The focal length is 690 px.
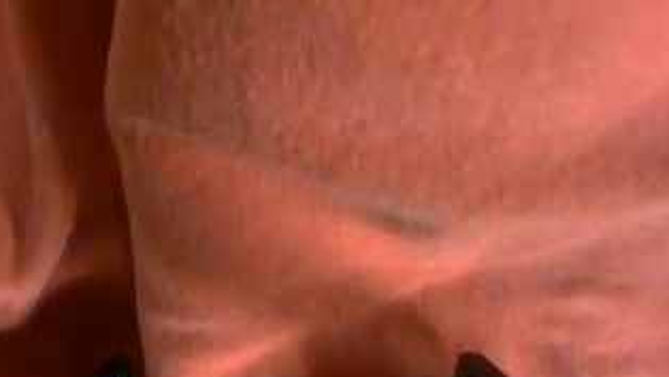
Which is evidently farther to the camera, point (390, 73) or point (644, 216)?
point (644, 216)

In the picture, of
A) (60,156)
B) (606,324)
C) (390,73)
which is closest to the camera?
(390,73)

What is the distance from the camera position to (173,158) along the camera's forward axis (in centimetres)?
6.8

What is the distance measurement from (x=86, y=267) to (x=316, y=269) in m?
0.032

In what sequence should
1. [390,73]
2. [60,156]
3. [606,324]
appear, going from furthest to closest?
[606,324], [60,156], [390,73]

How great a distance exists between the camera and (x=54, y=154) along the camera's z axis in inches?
3.26

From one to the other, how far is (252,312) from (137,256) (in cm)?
1.5

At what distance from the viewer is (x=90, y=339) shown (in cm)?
9.5

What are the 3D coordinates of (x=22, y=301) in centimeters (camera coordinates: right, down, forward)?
(-4.1, 1.5, 8.9)

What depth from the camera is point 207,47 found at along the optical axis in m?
0.059

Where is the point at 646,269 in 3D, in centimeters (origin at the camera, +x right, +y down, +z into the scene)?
(4.4, 1.1, 10.0)

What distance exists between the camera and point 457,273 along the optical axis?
0.093 m

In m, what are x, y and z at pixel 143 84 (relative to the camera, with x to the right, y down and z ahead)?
(-0.018, -0.010, 0.062)

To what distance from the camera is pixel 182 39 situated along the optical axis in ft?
0.194

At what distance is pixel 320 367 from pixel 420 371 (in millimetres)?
16

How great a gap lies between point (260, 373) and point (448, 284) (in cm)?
2.7

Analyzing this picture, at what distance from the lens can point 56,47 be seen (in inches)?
3.04

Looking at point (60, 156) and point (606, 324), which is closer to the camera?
point (60, 156)

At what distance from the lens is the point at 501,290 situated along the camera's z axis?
98 mm

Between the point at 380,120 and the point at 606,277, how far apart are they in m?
0.052

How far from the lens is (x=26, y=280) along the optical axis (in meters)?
0.088
